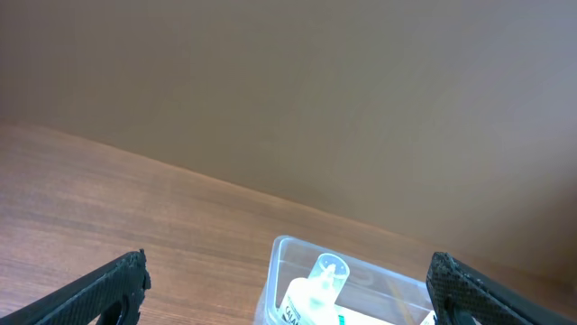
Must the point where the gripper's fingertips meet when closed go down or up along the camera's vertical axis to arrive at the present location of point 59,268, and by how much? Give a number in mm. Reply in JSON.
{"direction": "down", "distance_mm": 79}

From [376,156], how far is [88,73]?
58.5 cm

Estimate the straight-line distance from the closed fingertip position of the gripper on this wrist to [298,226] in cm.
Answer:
49.3

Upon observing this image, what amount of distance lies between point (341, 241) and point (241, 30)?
44.1 cm

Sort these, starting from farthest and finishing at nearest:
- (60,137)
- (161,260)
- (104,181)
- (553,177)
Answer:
(553,177) → (60,137) → (104,181) → (161,260)

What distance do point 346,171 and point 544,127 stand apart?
45.7cm

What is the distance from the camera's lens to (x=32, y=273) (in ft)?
0.96

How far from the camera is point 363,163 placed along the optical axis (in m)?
0.65

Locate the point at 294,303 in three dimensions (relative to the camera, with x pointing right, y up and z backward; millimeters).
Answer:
(4, -124, -256)

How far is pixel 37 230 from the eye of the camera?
34.3cm

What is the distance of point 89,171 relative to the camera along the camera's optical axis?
1.589ft

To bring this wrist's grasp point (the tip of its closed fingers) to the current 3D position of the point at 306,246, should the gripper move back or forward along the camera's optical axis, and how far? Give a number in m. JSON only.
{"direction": "forward", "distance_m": 0.249}

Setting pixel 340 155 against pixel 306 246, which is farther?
pixel 340 155

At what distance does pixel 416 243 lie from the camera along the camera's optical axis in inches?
28.19

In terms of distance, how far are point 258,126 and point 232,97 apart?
0.254 feet

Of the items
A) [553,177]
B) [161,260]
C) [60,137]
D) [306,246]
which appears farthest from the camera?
[553,177]

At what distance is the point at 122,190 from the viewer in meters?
0.47

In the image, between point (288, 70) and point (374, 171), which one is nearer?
point (288, 70)

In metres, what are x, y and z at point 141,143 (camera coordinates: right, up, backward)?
(-0.298, 0.040, -0.584)

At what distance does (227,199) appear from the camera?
56.9cm

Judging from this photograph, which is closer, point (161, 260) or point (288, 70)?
point (161, 260)

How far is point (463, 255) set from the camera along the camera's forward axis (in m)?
0.75

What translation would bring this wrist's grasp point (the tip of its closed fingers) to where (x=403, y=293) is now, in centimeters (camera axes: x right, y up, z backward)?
(14.5, -13.2, -27.3)

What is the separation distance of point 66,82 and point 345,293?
591 mm

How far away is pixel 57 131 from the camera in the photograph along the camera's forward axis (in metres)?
0.56

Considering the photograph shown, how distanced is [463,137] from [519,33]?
220 mm

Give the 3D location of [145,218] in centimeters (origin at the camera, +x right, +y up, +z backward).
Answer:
(-21.5, -8.2, -43.5)
